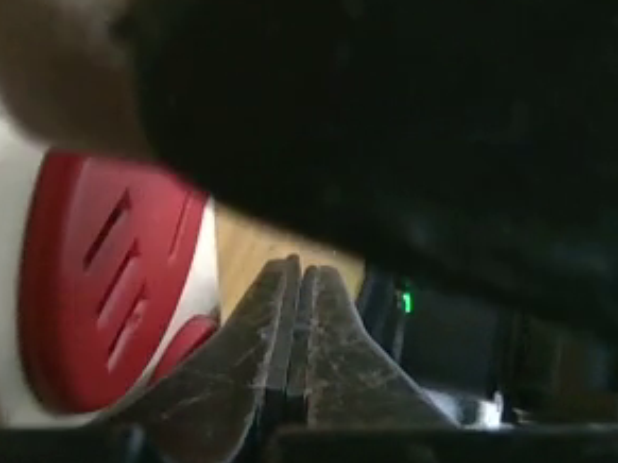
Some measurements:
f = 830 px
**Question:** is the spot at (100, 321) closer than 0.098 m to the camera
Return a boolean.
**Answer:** false

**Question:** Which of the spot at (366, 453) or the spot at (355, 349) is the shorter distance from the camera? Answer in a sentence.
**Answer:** It looks like the spot at (366, 453) is nearer.

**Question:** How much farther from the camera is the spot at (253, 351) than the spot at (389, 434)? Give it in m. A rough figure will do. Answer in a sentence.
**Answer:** That's about 0.07 m.

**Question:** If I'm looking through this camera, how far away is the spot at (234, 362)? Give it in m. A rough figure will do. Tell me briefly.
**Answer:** Looks like 0.10 m.

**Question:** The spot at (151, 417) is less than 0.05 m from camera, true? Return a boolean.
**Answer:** false

